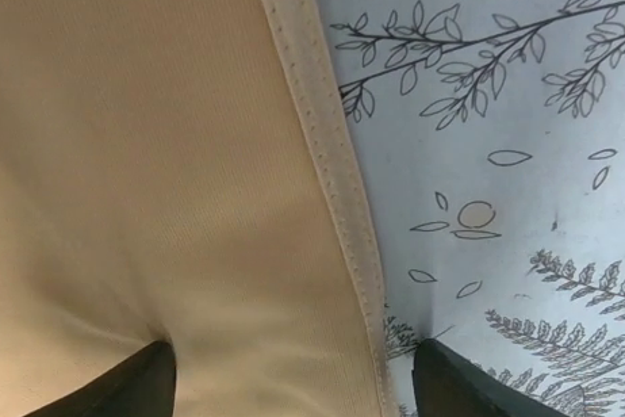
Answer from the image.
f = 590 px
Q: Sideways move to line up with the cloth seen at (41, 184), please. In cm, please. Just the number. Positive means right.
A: -5.0
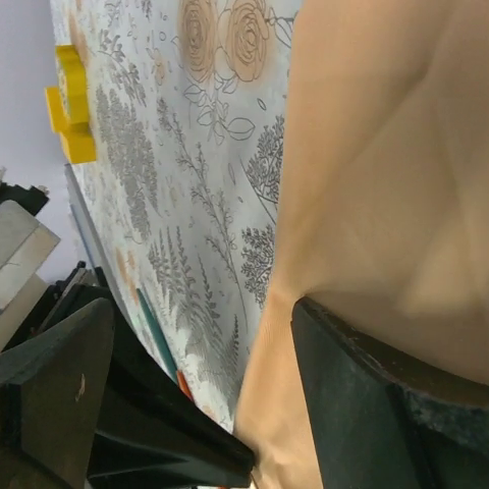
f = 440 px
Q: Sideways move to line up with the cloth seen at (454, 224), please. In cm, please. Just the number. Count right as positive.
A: 5.2
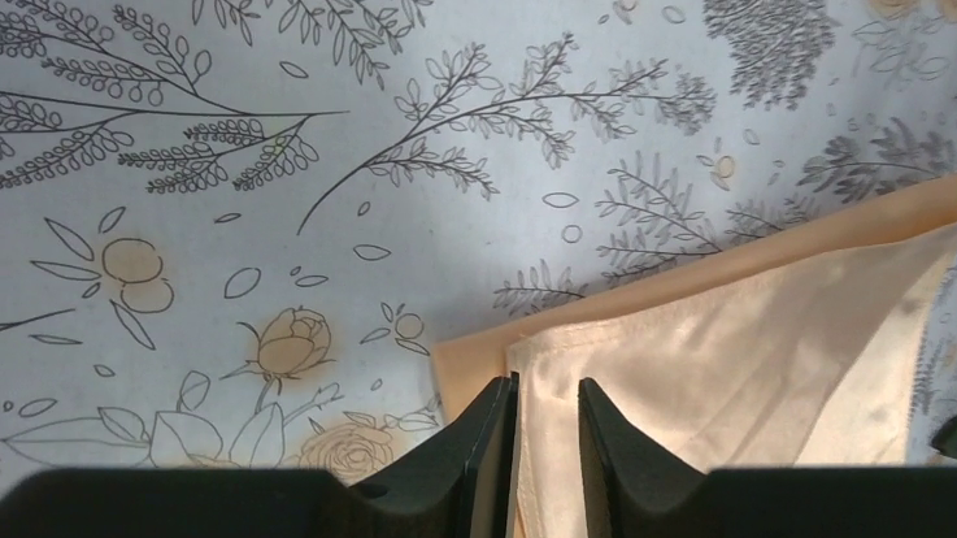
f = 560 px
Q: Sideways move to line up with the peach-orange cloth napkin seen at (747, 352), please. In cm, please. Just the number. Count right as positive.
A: 7.9
